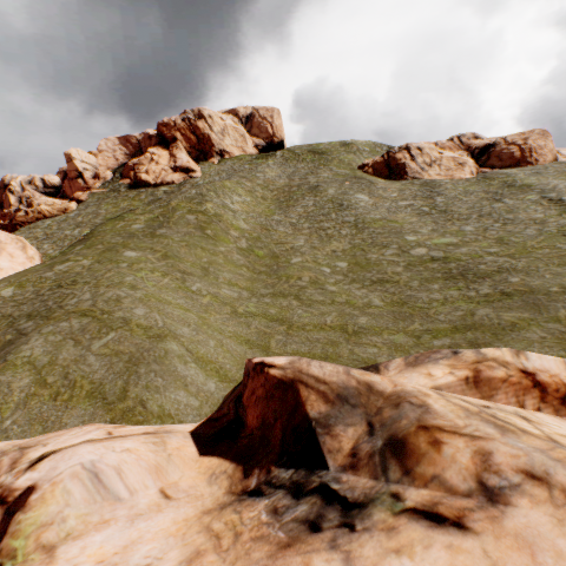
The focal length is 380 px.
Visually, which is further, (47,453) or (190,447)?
(190,447)

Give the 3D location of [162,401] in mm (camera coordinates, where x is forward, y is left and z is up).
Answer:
(12056, 3947, -3871)

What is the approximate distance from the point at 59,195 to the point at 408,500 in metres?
84.3

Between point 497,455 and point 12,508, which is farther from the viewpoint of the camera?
point 12,508

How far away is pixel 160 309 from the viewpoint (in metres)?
17.0

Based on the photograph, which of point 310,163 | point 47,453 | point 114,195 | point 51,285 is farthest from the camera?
point 310,163

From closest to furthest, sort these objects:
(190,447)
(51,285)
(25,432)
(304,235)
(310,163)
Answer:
(190,447), (25,432), (51,285), (304,235), (310,163)

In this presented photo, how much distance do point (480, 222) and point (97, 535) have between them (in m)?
33.6

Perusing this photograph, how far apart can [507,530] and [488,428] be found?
6.85ft

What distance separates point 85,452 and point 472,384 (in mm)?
9597

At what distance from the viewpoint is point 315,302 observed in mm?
22033

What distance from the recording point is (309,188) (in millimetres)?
51125

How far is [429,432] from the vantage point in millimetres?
6946

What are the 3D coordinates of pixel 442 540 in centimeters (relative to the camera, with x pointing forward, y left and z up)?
(527, -228, -368)

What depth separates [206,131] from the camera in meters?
72.6

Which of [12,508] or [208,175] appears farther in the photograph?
[208,175]

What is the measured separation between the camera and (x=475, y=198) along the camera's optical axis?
1511 inches

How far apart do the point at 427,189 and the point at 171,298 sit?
37.3 metres

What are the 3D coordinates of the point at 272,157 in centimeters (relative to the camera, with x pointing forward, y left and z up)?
(7148, 192, 2332)

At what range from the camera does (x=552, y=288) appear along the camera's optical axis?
18744 millimetres

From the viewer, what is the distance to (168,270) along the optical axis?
2271 centimetres

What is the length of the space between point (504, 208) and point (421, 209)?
24.6 ft

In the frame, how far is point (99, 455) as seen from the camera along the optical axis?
7961 millimetres
